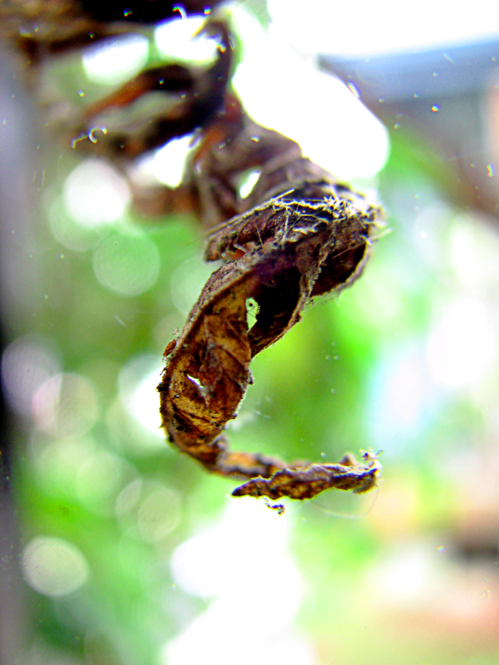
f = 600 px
> Confirm or deny: the dark brown leaf segment at pixel x=227, y=343 is wider than 0.041 m. (Y/N)
N
